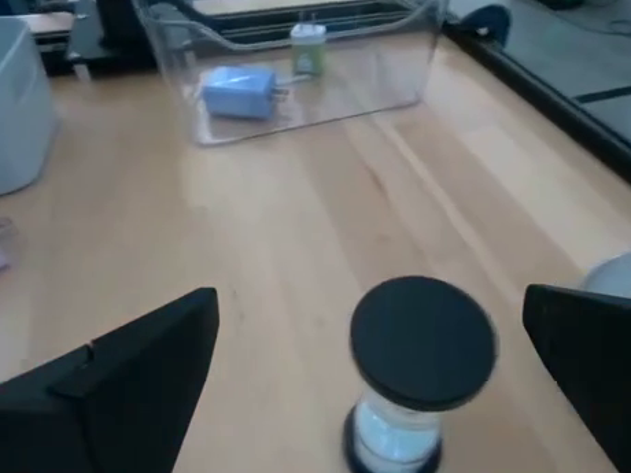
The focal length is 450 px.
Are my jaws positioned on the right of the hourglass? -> no
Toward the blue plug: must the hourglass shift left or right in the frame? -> left
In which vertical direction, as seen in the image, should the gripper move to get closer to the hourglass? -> down
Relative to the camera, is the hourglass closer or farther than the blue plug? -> closer
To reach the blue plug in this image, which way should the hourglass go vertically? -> up
